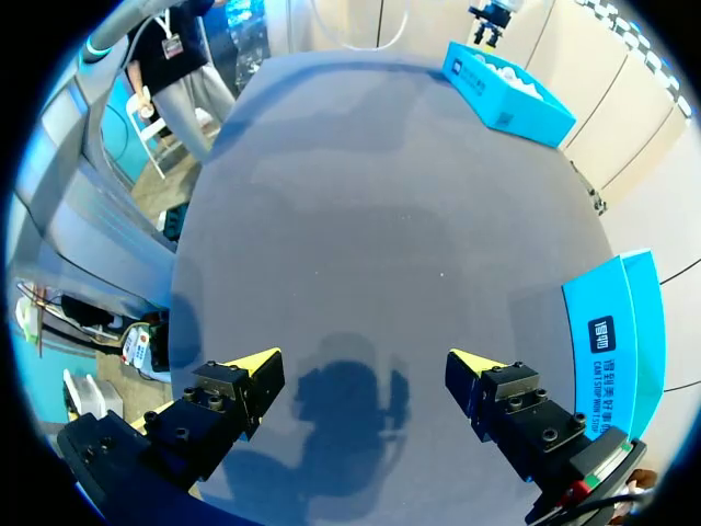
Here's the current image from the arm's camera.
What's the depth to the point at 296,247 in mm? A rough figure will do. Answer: 295 millimetres.
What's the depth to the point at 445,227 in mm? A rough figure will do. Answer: 320 millimetres.
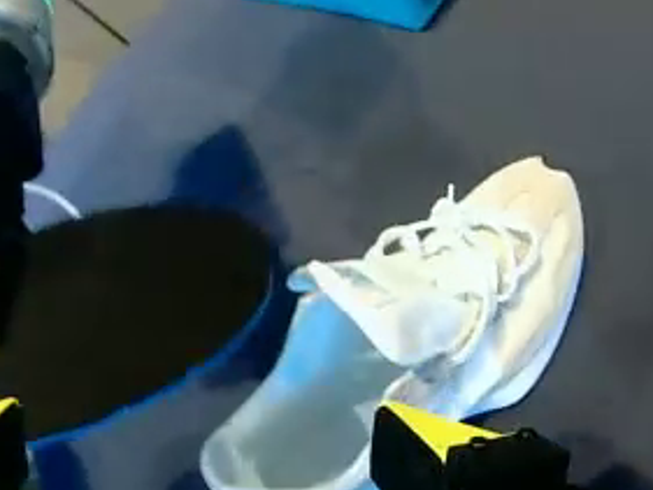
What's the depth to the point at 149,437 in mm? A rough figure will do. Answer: 410 millimetres.
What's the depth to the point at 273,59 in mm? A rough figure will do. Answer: 562 millimetres.
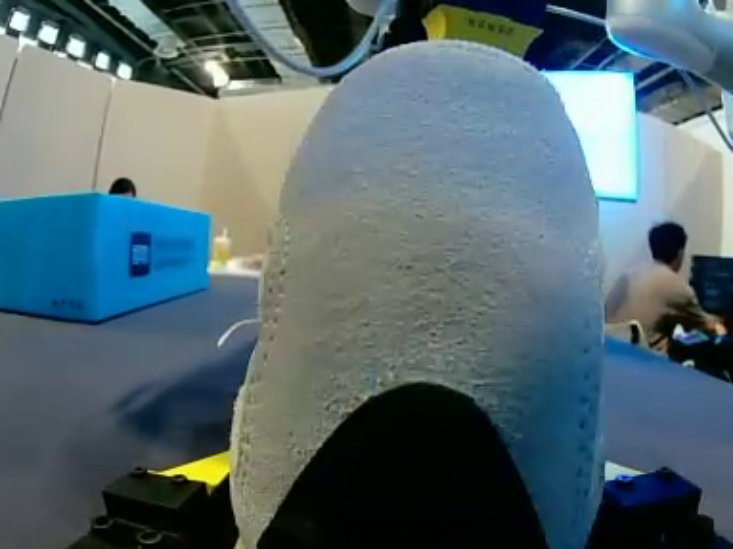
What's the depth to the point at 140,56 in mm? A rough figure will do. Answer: 4916 millimetres.
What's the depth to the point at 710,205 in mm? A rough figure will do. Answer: 2100 millimetres.
